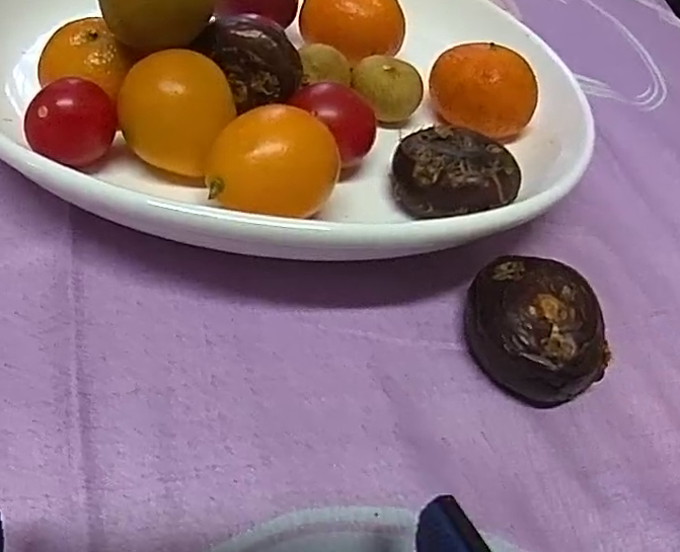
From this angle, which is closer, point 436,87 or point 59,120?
point 59,120

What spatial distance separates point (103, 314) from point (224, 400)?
0.041 m

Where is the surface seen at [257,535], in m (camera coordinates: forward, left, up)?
(0.129, 0.017, -0.057)

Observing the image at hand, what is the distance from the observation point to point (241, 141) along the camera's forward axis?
160 millimetres

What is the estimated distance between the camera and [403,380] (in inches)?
6.55

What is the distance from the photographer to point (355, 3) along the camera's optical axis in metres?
0.242

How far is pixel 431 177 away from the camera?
0.186 metres

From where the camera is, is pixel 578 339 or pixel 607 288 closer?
pixel 578 339

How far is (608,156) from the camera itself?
0.270 metres

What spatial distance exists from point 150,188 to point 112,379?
66 mm

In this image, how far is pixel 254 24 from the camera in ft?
0.630

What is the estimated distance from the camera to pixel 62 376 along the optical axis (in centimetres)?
14.3

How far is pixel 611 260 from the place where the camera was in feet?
0.740

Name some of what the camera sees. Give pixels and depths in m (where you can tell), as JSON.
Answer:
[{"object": "dark fruit", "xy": [537, 329], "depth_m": 0.163}, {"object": "white oval plate", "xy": [562, 155]}]

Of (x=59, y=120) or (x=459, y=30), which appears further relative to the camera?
(x=459, y=30)

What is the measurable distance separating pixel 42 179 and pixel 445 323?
0.120 m

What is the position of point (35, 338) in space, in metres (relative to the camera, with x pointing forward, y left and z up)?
(0.148, 0.079, -0.016)

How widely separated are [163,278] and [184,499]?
0.066 meters
